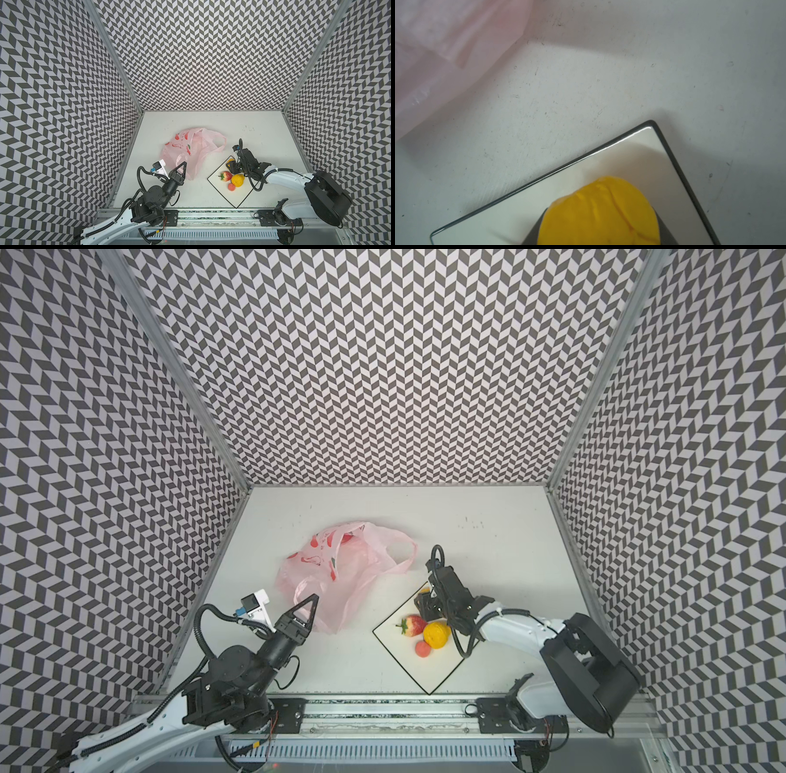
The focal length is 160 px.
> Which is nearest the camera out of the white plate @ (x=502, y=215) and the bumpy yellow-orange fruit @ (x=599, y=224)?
The bumpy yellow-orange fruit.
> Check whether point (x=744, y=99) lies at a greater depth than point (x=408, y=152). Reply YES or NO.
NO.
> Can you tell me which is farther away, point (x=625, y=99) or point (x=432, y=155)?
Point (x=432, y=155).
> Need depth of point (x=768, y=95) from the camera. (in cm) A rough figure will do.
Approx. 11 cm.
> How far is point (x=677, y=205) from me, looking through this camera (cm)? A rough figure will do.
Approx. 11 cm.
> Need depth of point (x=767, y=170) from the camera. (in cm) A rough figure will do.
Approx. 11 cm.
